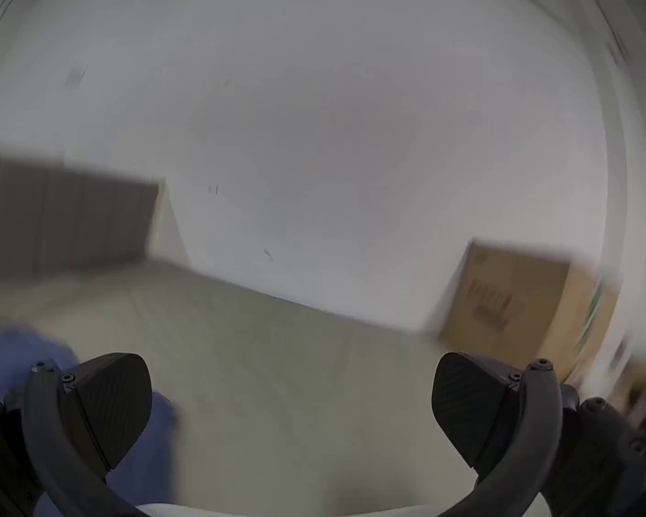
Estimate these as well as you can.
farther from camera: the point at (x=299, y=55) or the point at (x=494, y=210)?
The point at (x=494, y=210)

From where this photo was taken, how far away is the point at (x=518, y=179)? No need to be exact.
1133 millimeters

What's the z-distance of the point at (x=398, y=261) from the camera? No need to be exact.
1168 millimeters

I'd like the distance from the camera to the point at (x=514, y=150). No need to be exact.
1107 millimeters

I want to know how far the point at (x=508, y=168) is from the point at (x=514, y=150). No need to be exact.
131 millimeters

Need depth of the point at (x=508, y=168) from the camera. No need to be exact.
1122 millimeters

